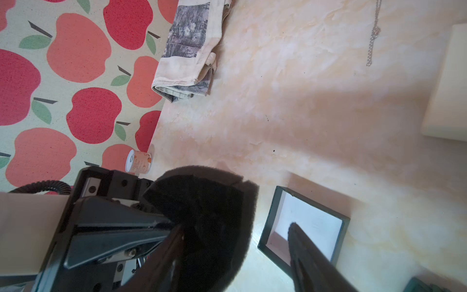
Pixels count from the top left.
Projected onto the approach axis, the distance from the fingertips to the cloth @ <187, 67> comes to forty-two centimetres.
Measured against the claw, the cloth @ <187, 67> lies left.
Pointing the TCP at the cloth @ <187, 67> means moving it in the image up.
